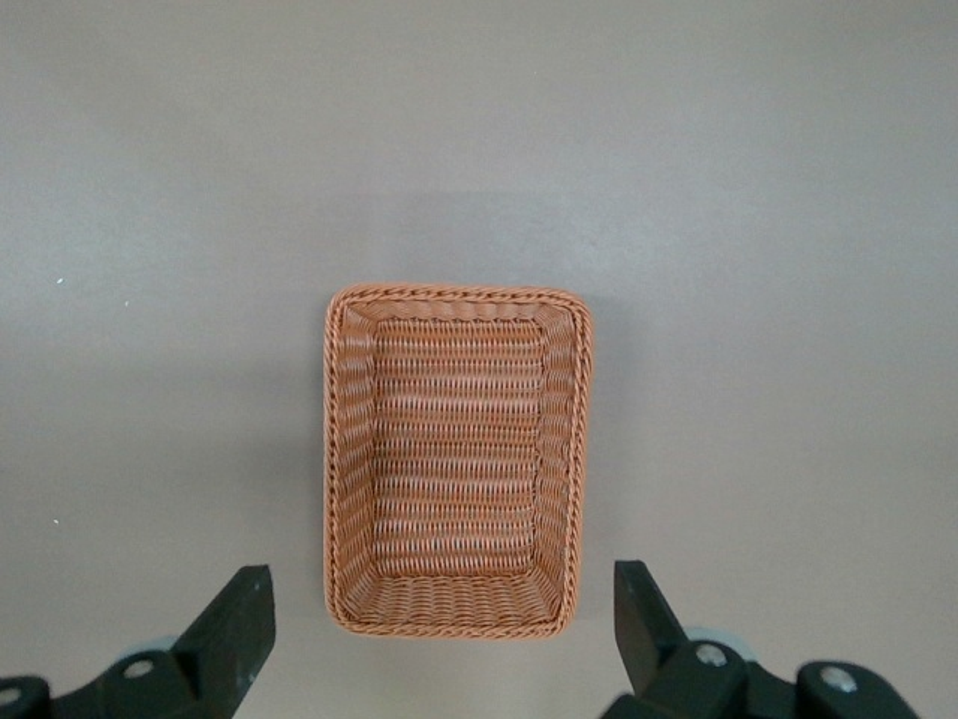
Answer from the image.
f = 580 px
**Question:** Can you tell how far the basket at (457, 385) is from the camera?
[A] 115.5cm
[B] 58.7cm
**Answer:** [B] 58.7cm

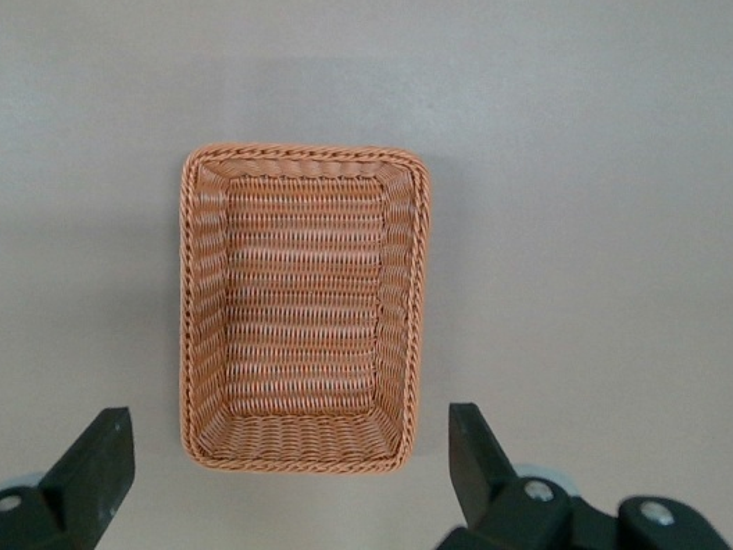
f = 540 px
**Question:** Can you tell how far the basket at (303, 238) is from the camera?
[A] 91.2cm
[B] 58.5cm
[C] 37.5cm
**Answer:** [B] 58.5cm

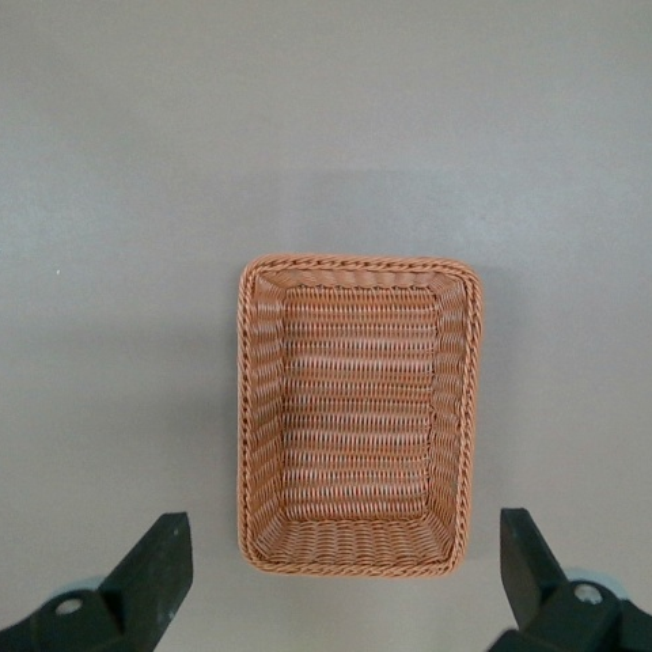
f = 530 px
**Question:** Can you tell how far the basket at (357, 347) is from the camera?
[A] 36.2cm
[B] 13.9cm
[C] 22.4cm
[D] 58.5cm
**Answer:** [D] 58.5cm

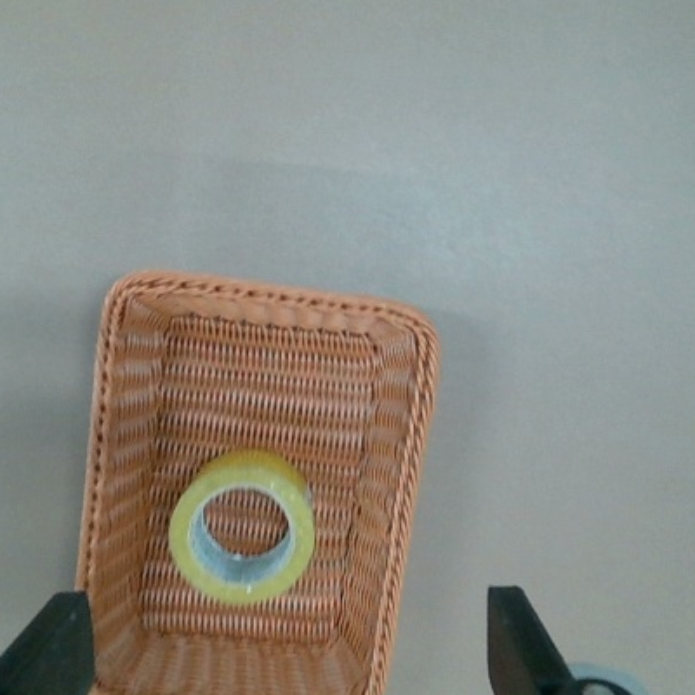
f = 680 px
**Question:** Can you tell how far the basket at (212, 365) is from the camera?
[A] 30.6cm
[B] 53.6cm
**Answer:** [B] 53.6cm

